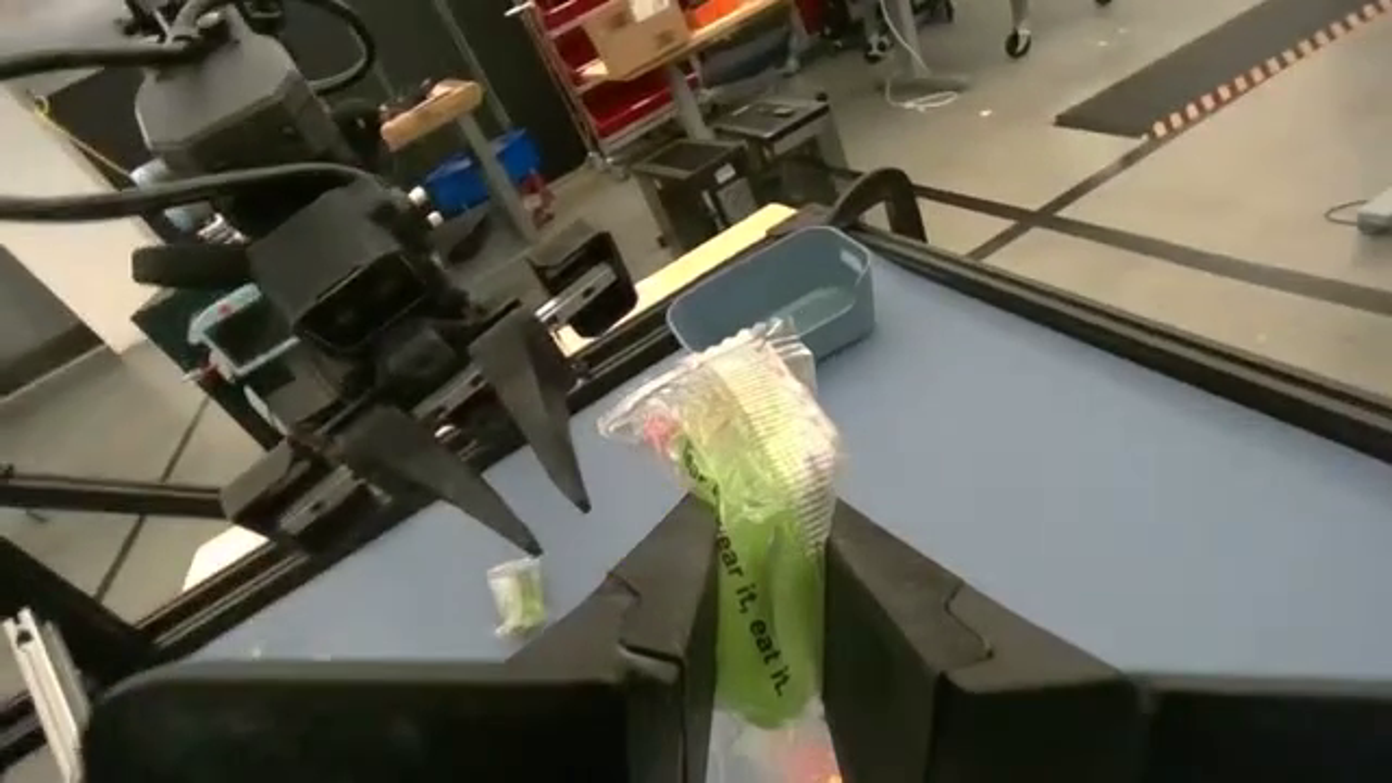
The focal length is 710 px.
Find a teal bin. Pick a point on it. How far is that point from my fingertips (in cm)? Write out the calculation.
Where the fingertips would meet: at (768, 514), depth ≈ 10.9 cm
Teal bin: at (799, 281), depth ≈ 60.0 cm
Forward = object depth − fingertip depth = 60.0 − 10.9 = 49.1 cm
Right of the fingertips ≈ 7.3 cm
Down from the fingertips ≈ -11.4 cm
Straight-line distance = √(forward² + right² + down²) = √(49.1² + 7.3² + (-11.4)²) = 50.9 cm
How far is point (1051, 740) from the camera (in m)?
0.04
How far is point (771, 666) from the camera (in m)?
0.09
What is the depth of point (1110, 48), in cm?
294.9
